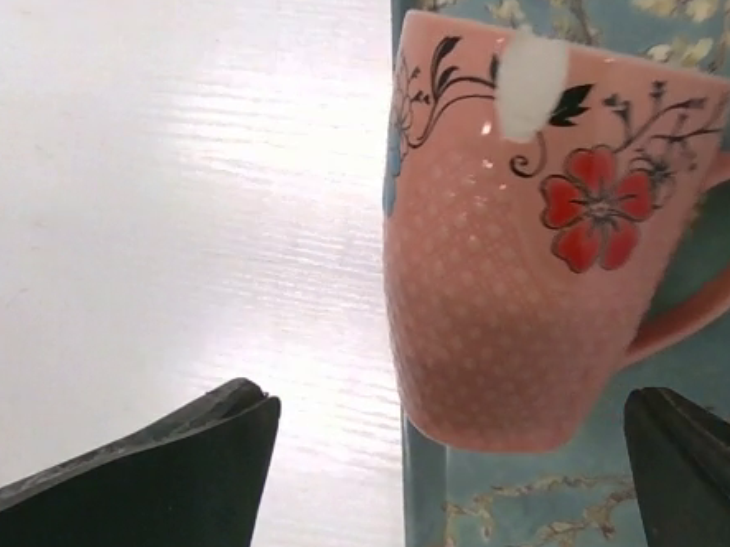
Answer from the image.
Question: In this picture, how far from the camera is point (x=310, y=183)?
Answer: Approximately 24.6 cm.

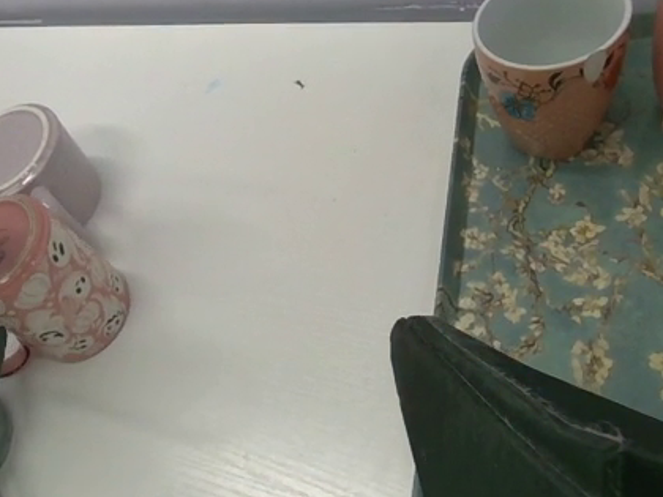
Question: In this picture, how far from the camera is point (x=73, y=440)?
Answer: Approximately 47.2 cm.

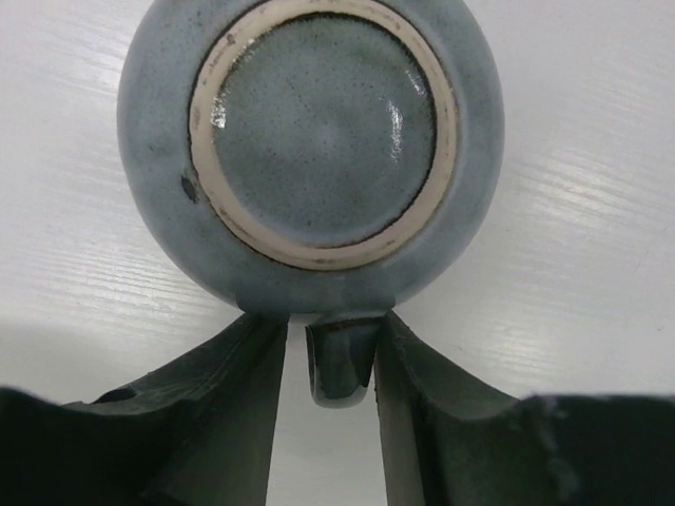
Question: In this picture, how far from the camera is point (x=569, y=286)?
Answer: Approximately 19.8 cm.

